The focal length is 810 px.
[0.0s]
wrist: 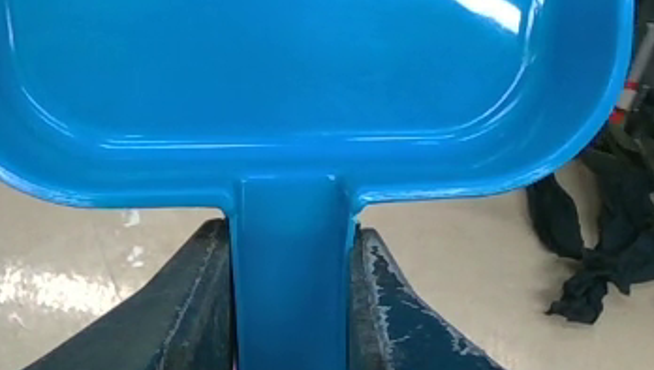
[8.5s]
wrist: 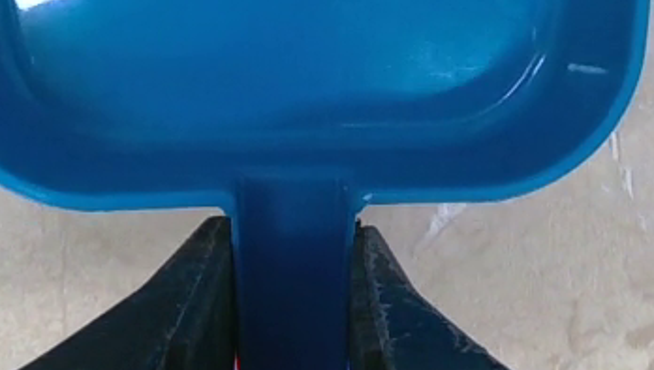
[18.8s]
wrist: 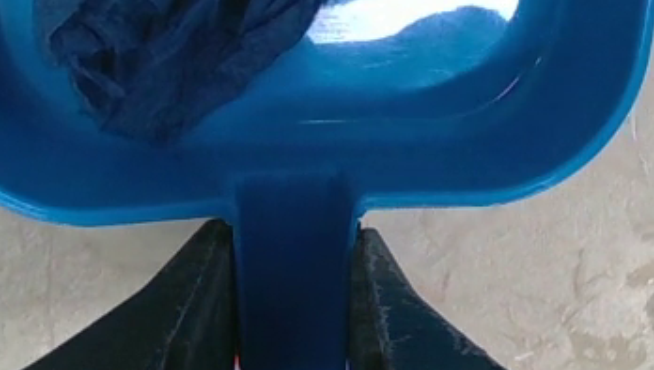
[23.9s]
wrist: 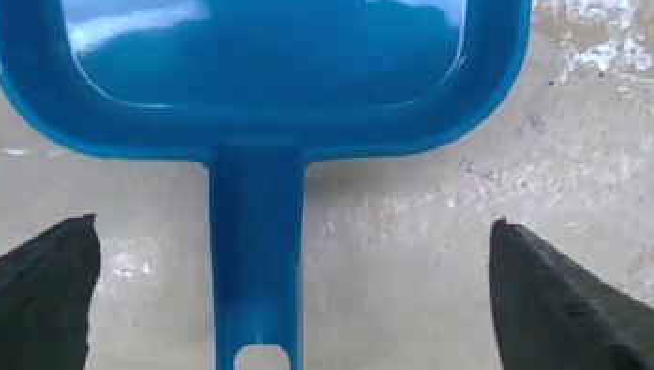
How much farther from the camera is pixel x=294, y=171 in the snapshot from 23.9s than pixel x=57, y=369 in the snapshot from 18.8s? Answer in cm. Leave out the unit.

9.7

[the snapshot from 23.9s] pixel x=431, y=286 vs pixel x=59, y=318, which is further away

pixel x=431, y=286

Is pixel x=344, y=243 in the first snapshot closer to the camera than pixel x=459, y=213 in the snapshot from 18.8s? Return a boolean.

true

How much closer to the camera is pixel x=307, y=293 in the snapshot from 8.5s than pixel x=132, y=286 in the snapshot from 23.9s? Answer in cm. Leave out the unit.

8.4

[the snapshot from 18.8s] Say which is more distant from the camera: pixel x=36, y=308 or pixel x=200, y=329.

pixel x=36, y=308

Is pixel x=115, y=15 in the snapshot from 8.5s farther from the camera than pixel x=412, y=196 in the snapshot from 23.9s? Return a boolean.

false

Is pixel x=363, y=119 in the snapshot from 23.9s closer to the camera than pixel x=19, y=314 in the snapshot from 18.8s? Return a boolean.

false

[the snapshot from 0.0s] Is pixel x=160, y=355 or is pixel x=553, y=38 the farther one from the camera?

pixel x=553, y=38

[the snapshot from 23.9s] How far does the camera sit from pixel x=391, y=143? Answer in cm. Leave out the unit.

18.5

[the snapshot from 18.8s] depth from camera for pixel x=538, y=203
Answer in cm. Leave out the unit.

18.2

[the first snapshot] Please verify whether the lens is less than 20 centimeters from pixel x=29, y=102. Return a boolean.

true

